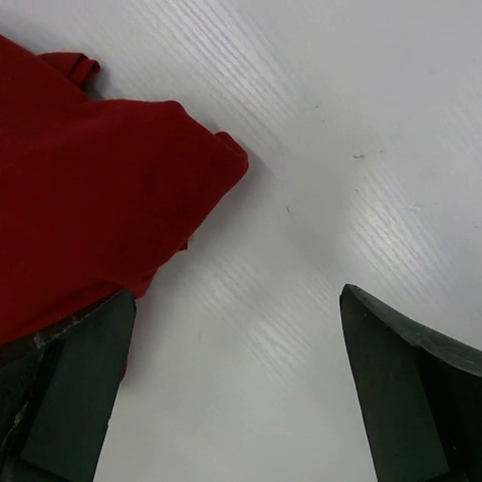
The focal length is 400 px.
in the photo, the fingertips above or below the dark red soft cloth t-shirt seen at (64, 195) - Below.
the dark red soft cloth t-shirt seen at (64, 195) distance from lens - 20 cm.
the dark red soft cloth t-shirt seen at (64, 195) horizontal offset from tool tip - Left by 9 cm.
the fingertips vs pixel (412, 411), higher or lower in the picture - Higher.
